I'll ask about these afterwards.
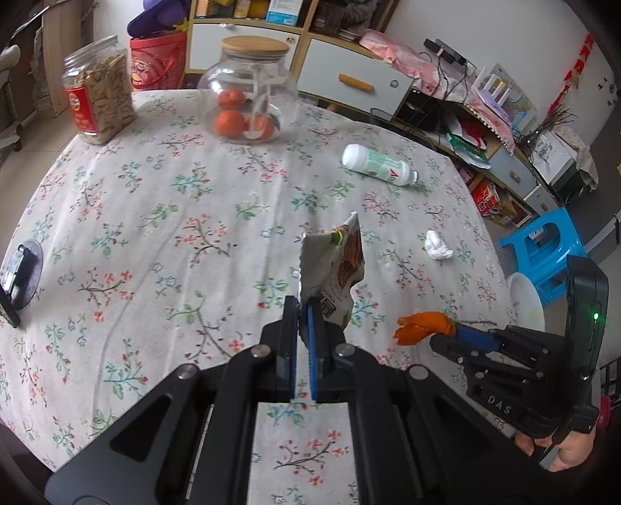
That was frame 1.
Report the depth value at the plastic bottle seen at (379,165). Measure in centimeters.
The plastic bottle seen at (379,165) sits about 29.7 cm away.
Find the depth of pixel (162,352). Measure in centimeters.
That's 14.5 cm.
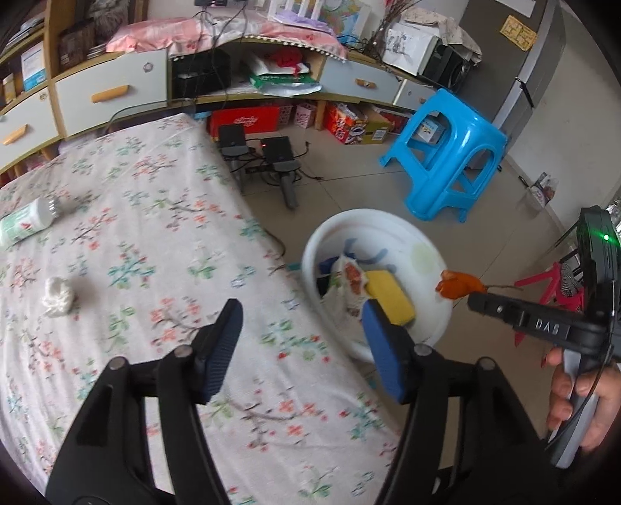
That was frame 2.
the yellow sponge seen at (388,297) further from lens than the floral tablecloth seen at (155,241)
Yes
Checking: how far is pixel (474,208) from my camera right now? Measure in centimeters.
Looks like 105.2 cm.
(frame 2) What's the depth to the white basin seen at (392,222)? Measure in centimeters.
Roughly 30.1 cm from the viewpoint.
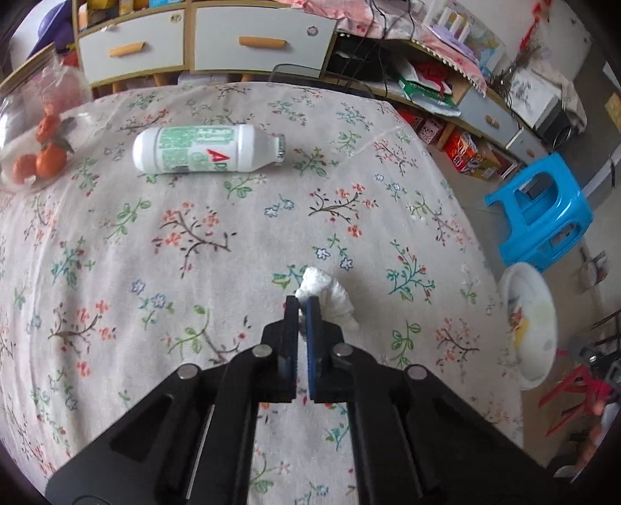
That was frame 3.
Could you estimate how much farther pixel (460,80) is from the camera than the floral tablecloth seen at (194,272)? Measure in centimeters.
Depth difference is 46.0 cm.
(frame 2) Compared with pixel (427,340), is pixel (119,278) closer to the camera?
Yes
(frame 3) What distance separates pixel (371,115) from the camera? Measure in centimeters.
Pixel (371,115) sits about 27.0 cm away.
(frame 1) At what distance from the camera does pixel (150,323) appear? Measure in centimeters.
I'd estimate 15.3 cm.
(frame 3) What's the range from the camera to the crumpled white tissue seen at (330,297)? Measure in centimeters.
The camera is 13.0 cm from the crumpled white tissue seen at (330,297).
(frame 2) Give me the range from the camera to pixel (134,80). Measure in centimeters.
Pixel (134,80) sits about 43.2 cm away.
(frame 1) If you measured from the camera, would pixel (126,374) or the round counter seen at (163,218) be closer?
That's pixel (126,374).
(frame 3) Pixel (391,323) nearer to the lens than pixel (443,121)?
Yes
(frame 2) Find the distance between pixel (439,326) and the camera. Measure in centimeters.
Around 22.5 cm.
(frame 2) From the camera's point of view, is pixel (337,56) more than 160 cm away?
No
